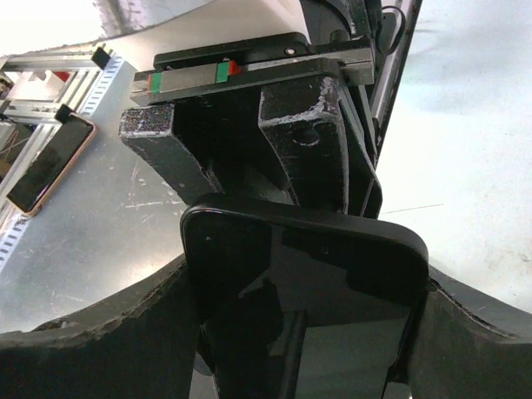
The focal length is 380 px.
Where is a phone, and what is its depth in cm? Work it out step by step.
Location: (29, 195)
Edge pixels: (18, 208), (87, 120)
Size in the image = sqrt((87 - 18)**2 + (208 - 120)**2) = 112 px
Real size ~ 16.4 cm
Distance from the camera = focal length * real size / size in the image = 380 * 16.4 / 112 = 55.6 cm
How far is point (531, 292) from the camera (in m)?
0.298
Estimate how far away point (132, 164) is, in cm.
51.8
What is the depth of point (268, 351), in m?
0.126
